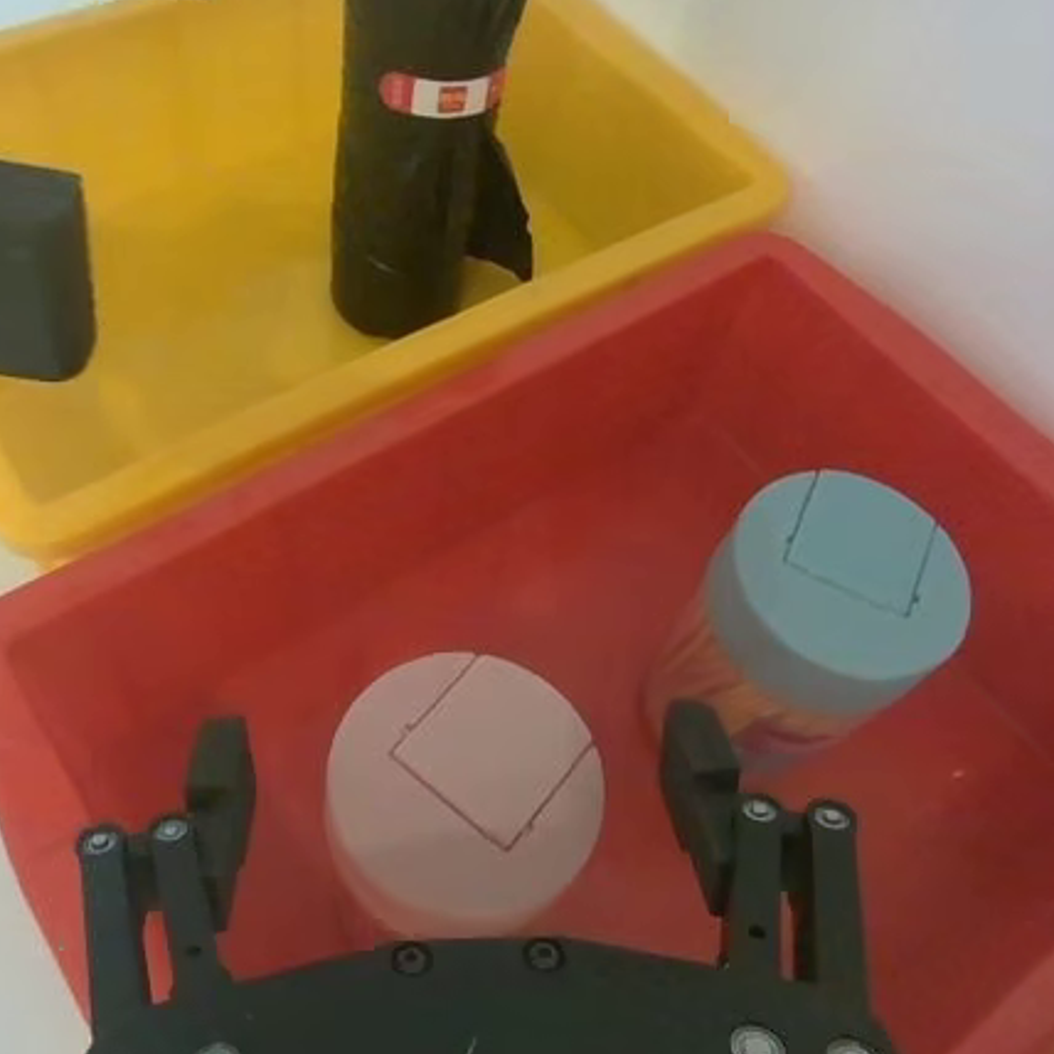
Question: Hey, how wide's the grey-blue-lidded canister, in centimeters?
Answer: 5 centimetres.

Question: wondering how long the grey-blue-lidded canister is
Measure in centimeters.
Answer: 7 centimetres.

